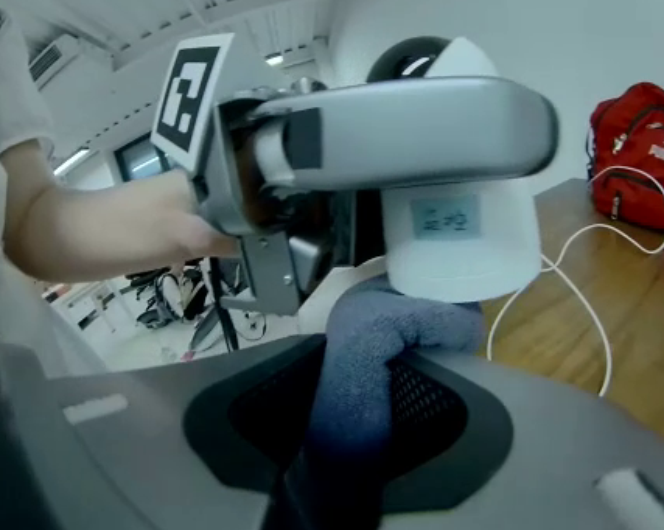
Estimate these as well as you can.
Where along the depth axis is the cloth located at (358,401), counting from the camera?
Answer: Approximately 70 mm.
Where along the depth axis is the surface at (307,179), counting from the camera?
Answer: Approximately 89 mm.
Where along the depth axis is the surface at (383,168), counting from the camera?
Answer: Approximately 73 mm.
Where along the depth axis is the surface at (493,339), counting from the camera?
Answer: Approximately 268 mm.
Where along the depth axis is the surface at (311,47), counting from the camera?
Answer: Approximately 2676 mm.
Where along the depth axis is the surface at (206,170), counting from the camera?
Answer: Approximately 107 mm.
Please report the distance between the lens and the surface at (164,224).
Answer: Approximately 143 mm.
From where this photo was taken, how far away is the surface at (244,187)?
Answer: Approximately 110 mm.
